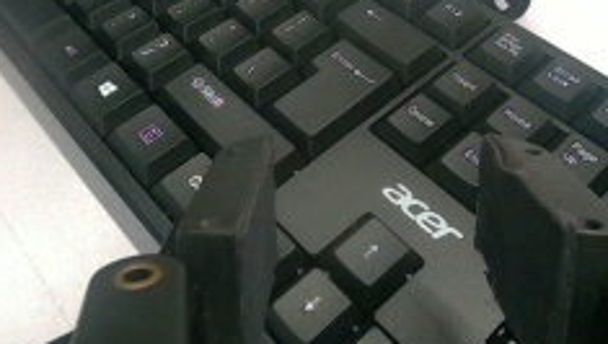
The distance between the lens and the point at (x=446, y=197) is 14.4 centimeters.
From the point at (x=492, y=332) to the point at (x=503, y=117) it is 5.9 centimeters.
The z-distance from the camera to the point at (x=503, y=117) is 15.1 centimeters.
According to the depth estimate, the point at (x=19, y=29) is 19.0 centimeters from the camera.
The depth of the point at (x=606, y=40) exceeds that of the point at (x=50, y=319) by 5.0 centimeters.
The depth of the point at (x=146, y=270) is 7.3 centimeters.
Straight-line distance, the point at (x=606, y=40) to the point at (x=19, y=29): 20.7 centimeters.
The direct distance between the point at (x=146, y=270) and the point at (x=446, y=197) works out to 9.1 centimeters.
